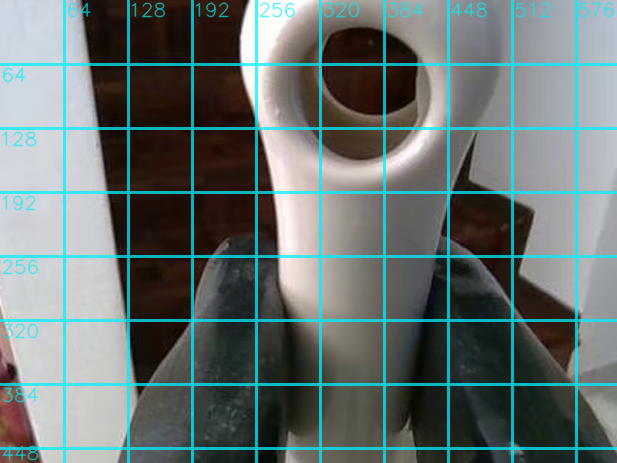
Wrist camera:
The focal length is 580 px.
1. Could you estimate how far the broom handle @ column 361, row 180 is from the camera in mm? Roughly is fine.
63
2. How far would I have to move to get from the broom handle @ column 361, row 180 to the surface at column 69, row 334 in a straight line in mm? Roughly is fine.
763
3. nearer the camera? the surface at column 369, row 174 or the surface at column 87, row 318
surface at column 369, row 174
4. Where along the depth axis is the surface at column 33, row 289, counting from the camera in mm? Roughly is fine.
702
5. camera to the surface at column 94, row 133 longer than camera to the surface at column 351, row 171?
yep
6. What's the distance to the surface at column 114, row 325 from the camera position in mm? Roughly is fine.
764
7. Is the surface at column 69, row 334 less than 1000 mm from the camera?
yep
